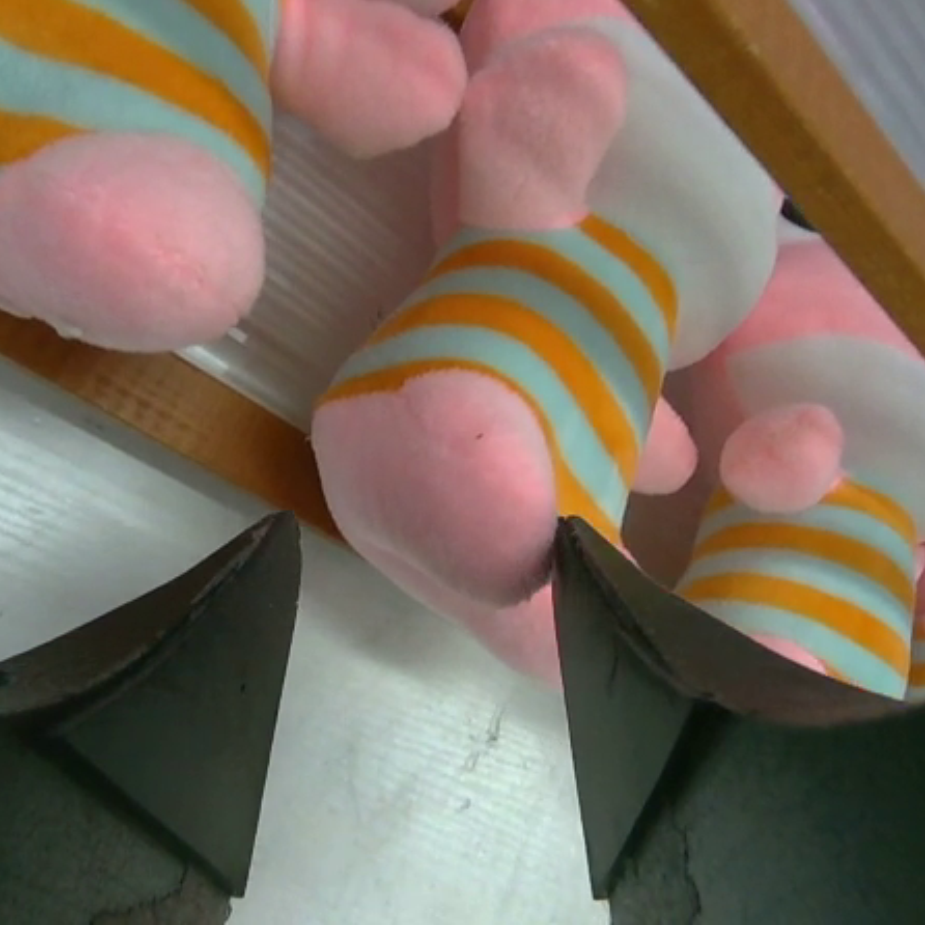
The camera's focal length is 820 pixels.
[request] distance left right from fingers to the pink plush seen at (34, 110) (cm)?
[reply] 6 cm to the left
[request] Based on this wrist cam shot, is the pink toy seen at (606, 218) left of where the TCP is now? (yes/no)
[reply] No
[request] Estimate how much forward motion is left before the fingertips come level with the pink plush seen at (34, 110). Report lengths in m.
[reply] ~0.03 m
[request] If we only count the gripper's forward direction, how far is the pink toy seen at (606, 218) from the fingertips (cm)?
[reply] ~8 cm
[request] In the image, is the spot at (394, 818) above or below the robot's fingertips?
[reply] Below
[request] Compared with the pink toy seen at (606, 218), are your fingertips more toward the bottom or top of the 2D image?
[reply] Bottom
